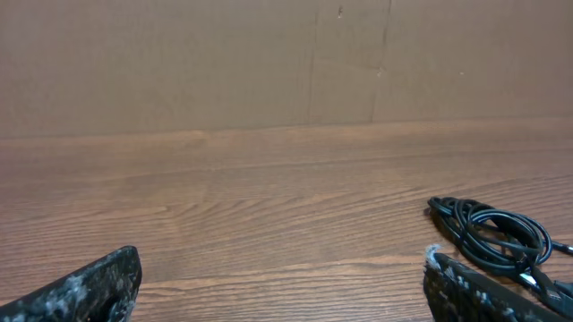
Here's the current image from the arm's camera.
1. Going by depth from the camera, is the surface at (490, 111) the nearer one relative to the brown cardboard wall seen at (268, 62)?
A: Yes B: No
B
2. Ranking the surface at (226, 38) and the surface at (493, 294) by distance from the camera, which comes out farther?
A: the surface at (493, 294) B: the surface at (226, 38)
B
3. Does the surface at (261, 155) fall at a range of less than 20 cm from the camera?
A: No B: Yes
A
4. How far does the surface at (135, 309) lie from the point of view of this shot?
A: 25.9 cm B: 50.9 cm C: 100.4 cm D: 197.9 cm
A
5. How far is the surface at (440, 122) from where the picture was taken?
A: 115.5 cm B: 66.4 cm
B
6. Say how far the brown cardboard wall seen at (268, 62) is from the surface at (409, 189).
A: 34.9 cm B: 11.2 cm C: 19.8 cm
A
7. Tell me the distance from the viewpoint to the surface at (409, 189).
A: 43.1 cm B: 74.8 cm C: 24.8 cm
A
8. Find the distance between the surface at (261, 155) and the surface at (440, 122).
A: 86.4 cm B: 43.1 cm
B
